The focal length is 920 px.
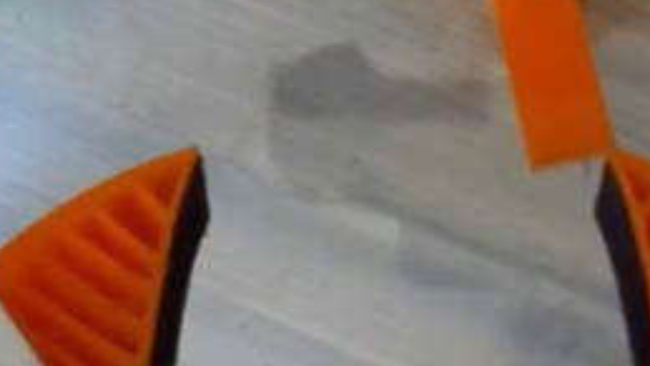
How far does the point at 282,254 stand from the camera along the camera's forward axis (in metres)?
0.319

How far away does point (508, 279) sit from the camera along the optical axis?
0.308 meters

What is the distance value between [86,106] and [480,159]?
0.132 meters

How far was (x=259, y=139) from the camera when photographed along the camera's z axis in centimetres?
30.4

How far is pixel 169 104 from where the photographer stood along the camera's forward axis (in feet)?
1.002

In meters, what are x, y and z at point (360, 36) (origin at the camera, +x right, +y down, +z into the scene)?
(0.011, -0.046, 0.286)

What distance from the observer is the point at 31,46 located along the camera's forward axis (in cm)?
30.7

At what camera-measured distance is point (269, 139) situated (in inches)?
11.96

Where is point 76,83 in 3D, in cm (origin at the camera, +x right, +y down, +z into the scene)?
(-8.2, -3.3, 30.9)

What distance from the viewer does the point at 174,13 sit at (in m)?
0.294

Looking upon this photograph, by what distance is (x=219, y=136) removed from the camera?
30.7 centimetres

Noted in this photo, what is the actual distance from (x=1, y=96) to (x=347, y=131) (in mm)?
118

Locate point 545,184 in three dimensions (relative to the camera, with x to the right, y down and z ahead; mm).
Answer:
(71, 0, 293)

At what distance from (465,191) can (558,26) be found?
0.094m

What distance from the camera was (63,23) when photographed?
0.302 meters
